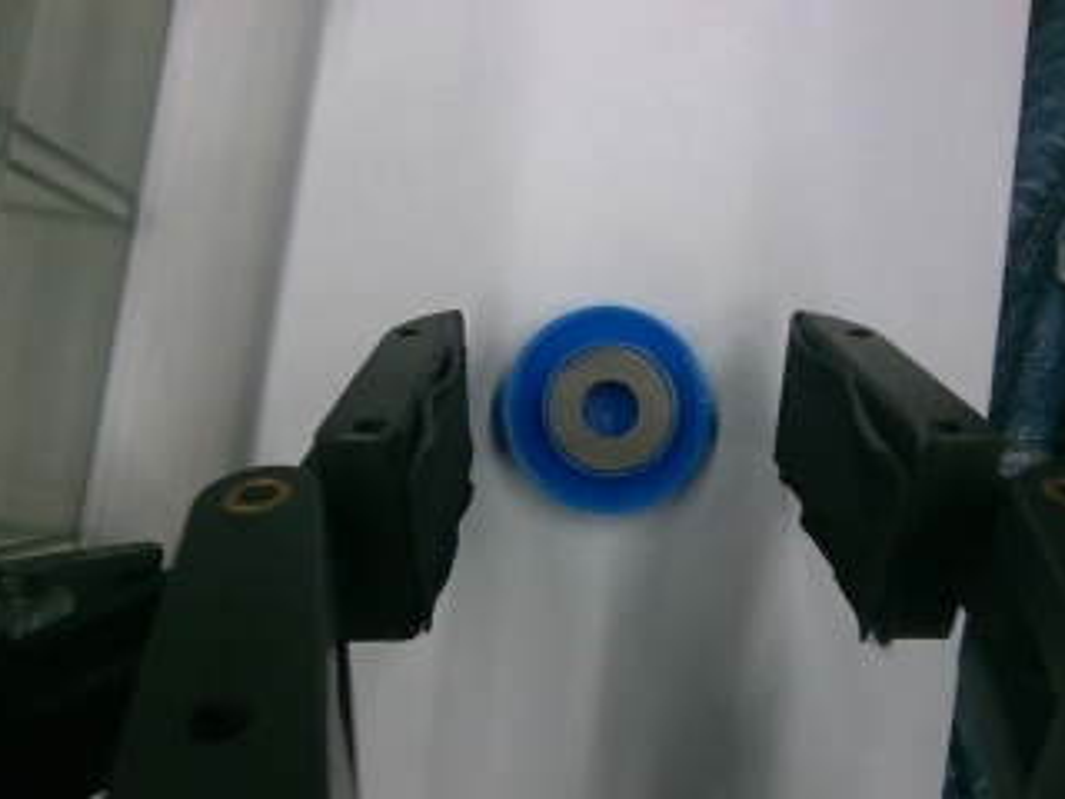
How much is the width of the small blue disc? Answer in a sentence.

To fit around the small blue disc, the fingers should spread 30 millimeters.

